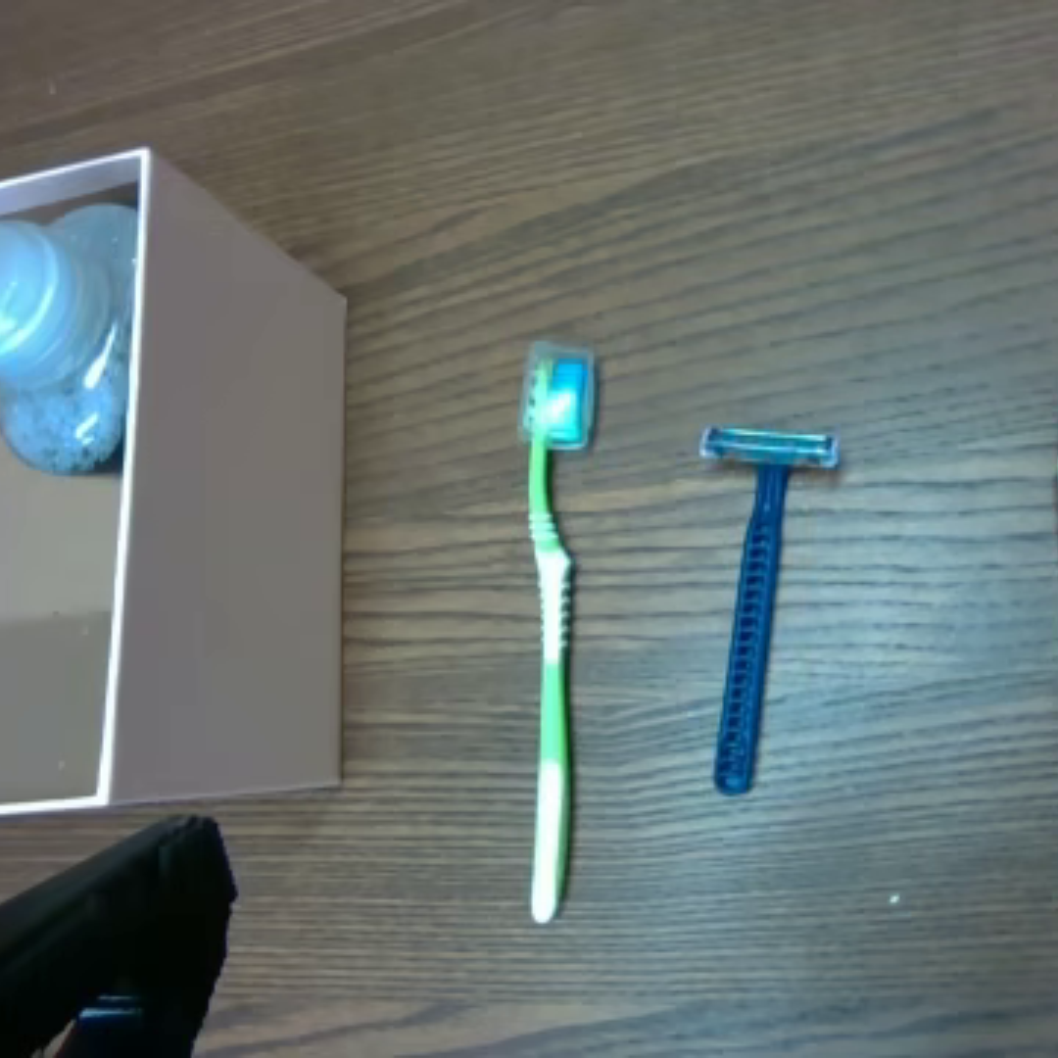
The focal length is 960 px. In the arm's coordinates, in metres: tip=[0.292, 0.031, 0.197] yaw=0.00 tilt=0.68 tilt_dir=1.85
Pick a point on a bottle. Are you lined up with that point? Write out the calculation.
Bottle: at (19, 289)
Where the gripper would land, going straight down: (816, 782)
Error right in the image: about -0.190 m
Error up in the image: about 0.124 m
Image right, in the arm's axes = (cos(yaw), sin(yaw)) = (cos(0.00), sin(0.00)) = (1.000, 0.000)
Image up, in the arm's axes = (-sin(yaw), cos(yaw)) = (0.000, 1.000)
Move = error right * image right + error up * image up = -0.190 * (1.000, 0.000) + 0.124 * (0.000, 1.000) = (-0.190, 0.124) m
New position = tip + move = (0.292, 0.031) + (-0.190, 0.124) = (0.102, 0.155) m
Length of the move = sqrt((-0.190)^2 + 0.124^2) = 0.227 m
Lined up (within 0.02 m)? 0.227 >= 0.02, so no
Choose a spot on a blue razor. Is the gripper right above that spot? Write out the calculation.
Blue razor: at (771, 451)
Where the gripper would land, going straight down: (816, 782)
Error right in the image: about -0.011 m
Error up in the image: about 0.102 m
Image right, in the arm's axes = (cos(yaw), sin(yaw)) = (cos(0.00), sin(0.00)) = (1.000, 0.000)
Image up, in the arm's axes = (-sin(yaw), cos(yaw)) = (0.000, 1.000)
Move = error right * image right + error up * image up = -0.011 * (1.000, 0.000) + 0.102 * (0.000, 1.000) = (-0.011, 0.102) m
New position = tip + move = (0.292, 0.031) + (-0.011, 0.102) = (0.281, 0.133) m
Length of the move = sqrt((-0.011)^2 + 0.102^2) = 0.103 m
Lined up (within 0.02 m)? 0.103 >= 0.02, so no
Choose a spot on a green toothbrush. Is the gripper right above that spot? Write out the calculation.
Green toothbrush: at (562, 380)
Where the gripper would land, going straight down: (816, 782)
Error right in the image: about -0.083 m
Error up in the image: about 0.133 m
Image right, in the arm's axes = (cos(yaw), sin(yaw)) = (cos(0.00), sin(0.00)) = (1.000, 0.000)
Image up, in the arm's axes = (-sin(yaw), cos(yaw)) = (0.000, 1.000)
Move = error right * image right + error up * image up = -0.083 * (1.000, 0.000) + 0.133 * (0.000, 1.000) = (-0.083, 0.133) m
New position = tip + move = (0.292, 0.031) + (-0.083, 0.133) = (0.209, 0.164) m
Length of the move = sqrt((-0.083)^2 + 0.133^2) = 0.157 m
Lined up (within 0.02 m)? 0.157 >= 0.02, so no
